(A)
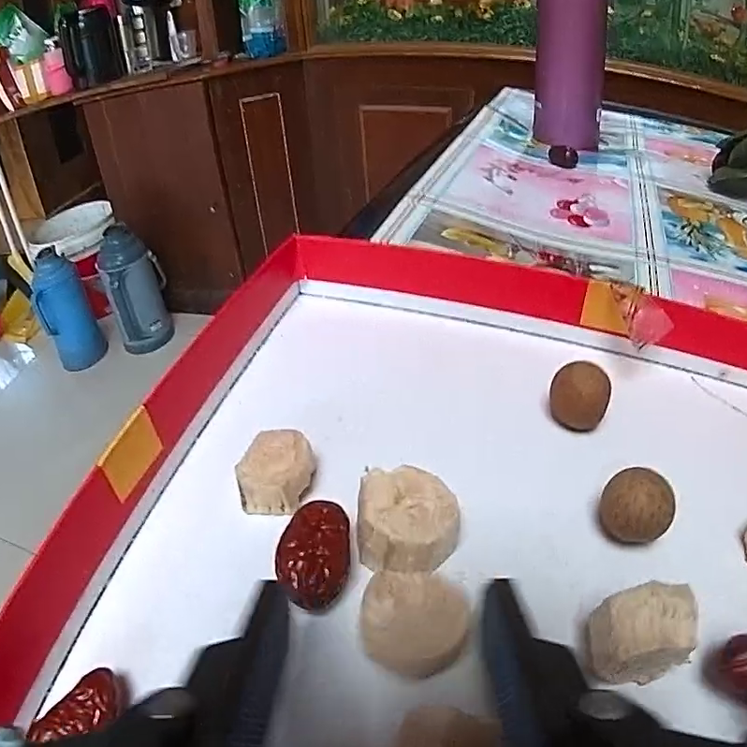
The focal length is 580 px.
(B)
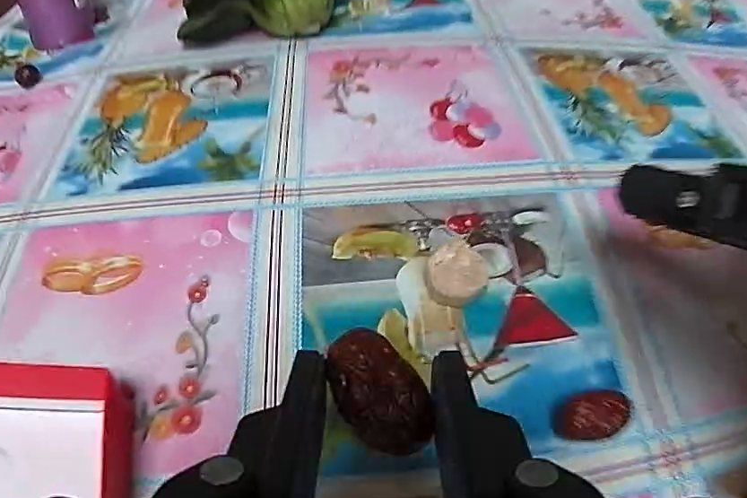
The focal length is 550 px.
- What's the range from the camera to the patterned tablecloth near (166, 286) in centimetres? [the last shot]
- 22.6 cm.
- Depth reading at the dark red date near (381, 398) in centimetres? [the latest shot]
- 11.1 cm.
